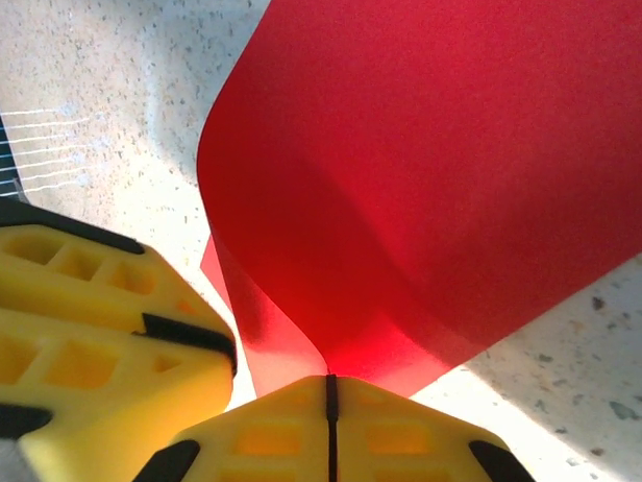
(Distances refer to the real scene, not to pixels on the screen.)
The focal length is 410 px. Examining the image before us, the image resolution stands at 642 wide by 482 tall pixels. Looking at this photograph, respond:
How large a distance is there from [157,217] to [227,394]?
0.143m

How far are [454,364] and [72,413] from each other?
3.12 inches

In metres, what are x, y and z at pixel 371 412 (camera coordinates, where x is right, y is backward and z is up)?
(0.009, -0.071, -0.030)

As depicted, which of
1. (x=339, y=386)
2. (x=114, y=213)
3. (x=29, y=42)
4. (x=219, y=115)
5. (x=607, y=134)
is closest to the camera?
(x=607, y=134)

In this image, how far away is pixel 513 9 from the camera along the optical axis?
0.217ft

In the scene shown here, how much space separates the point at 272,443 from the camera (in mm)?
71

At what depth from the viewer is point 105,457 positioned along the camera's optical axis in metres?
0.070

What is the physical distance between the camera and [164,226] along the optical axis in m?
0.209

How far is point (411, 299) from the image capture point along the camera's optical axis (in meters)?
0.101

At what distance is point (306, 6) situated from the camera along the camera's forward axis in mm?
98

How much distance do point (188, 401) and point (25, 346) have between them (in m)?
0.031

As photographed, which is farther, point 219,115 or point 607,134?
point 219,115

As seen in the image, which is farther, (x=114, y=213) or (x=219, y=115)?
(x=114, y=213)

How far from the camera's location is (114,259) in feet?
0.337

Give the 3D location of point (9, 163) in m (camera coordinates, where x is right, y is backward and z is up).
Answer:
(-0.418, -0.550, 0.104)

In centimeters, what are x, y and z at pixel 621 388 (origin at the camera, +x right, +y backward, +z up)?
(5.4, -7.1, -2.6)

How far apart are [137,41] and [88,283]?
12.2 cm

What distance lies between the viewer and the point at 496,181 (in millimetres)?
77

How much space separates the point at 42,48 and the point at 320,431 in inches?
12.66

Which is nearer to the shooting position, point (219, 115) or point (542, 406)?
point (542, 406)

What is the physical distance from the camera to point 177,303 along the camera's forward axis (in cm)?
9.9

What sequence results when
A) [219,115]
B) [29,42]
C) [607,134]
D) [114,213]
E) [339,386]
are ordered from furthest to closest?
[29,42], [114,213], [219,115], [339,386], [607,134]

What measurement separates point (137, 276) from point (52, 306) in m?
0.020
